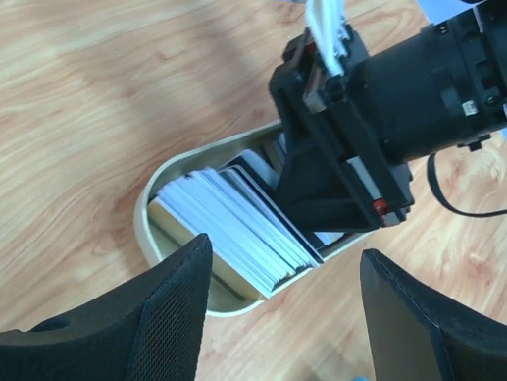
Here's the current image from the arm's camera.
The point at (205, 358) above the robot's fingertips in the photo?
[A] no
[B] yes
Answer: A
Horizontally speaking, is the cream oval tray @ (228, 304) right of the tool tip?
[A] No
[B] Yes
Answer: A
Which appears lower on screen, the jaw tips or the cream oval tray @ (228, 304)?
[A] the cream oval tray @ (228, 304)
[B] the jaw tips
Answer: A
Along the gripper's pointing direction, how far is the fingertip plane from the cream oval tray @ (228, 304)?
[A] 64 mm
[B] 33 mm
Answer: B
